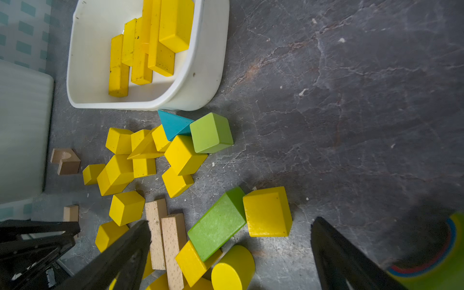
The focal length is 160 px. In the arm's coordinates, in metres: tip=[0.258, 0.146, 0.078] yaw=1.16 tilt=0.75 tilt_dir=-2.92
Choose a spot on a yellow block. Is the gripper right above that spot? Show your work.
Yellow block: at (267, 213)
Going straight down, the gripper lands at: (252, 214)
Error right in the picture ~ 0.012 m
Error up in the picture ~ 0.002 m
Picture right, in the arm's axes = (cos(yaw), sin(yaw)) = (cos(1.16), sin(1.16)) = (0.399, 0.917)
Picture up, in the arm's axes = (-sin(yaw), cos(yaw)) = (-0.917, 0.399)
Move = error right * picture right + error up * picture up = 0.012 * (0.399, 0.917) + 0.002 * (-0.917, 0.399) = (0.003, 0.012) m
Target = tip + move = (0.258, 0.146) + (0.003, 0.012) = (0.261, 0.158) m
Length of the move = sqrt(0.003**2 + 0.012**2) = 0.012 m
Lined up (within 0.02 m)? 0.012 < 0.02, so yes
